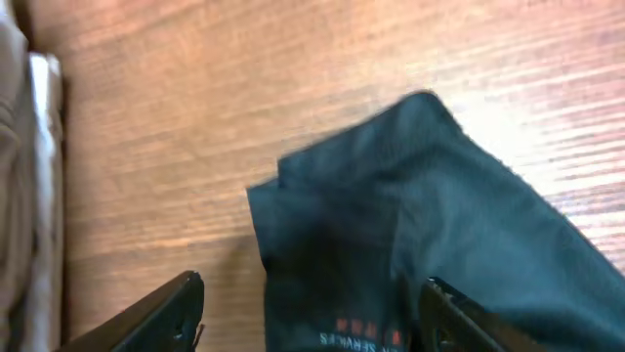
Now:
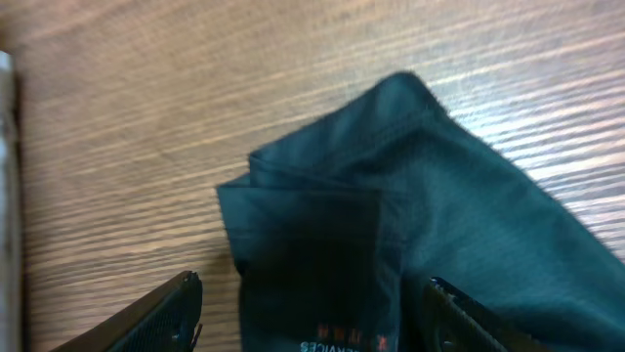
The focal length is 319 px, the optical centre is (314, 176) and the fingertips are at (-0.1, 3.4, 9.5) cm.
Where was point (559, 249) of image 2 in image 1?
[560, 259]
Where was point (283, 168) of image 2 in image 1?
[309, 174]
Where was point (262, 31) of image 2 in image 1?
[293, 48]
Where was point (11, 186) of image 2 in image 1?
[57, 181]
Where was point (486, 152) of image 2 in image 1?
[497, 167]
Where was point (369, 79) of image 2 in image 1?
[391, 96]
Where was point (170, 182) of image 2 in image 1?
[203, 183]
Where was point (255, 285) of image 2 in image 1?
[279, 279]
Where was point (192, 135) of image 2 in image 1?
[225, 141]
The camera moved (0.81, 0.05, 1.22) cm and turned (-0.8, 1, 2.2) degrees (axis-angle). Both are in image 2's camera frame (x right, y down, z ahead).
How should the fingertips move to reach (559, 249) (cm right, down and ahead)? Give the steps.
In image 1: (560, 259)
Lens distortion: small
Without the rotation = (560, 259) rotated by (0.8, -1, -2.2) degrees = (553, 244)
Parallax in x = 553 − 559 = -6 px, too small to triangulate
Depth by eye ≈ 11.0 cm
Right of the camera ≈ 8.6 cm
Down from the camera ≈ 2.6 cm
From the fingertips = (right, down, depth) − fingertips = (8.6, 2.6, 11.0) − (-0.1, 3.4, 9.5) = (8.7, -0.8, 1.5) cm
Between the fingers? no
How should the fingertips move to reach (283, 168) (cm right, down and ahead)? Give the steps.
In image 1: (309, 174)
Lens distortion: small
Without the rotation = (309, 174) rotated by (0.8, -1, -2.2) degrees = (303, 170)
Parallax in x = 303 − 283 = 20 px
Pixels from centre = 303 − 314 = -11 px
Depth = (focal length × move right − pixels from centre × move ahead) / parallax = (319 × 0.81 − (-11) × 1.22) / 20 = (258.39 − (-13.42)) / 20 = 271.81 / 20 = 13.6 cm
Right of the camera = (x − centre x) × depth / focal length = (283 − 314) × 13.6 / 319 = -1.3 cm
Down from the camera = (y − centre y) × depth / focal length = (168 − 176) × 13.6 / 319 = -0.3 cm
From the fingertips = (right, down, depth) − fingertips = (-1.3, -0.3, 13.6) − (-0.1, 3.4, 9.5) = (-1.2, -3.7, 4.1) cm
Between the fingers? no
